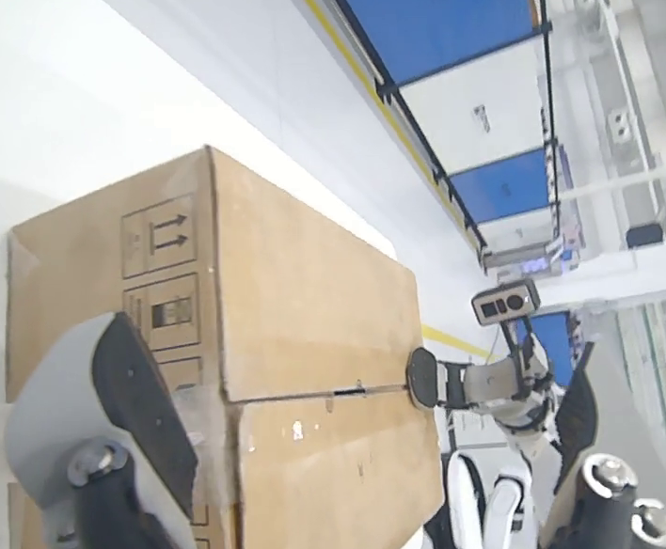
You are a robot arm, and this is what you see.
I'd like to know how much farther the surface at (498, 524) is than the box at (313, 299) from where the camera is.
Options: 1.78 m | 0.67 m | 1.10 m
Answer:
1.78 m
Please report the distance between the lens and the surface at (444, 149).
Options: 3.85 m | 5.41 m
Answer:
3.85 m
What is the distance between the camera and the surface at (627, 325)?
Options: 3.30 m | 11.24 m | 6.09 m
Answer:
6.09 m
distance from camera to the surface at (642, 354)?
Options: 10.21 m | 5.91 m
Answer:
5.91 m
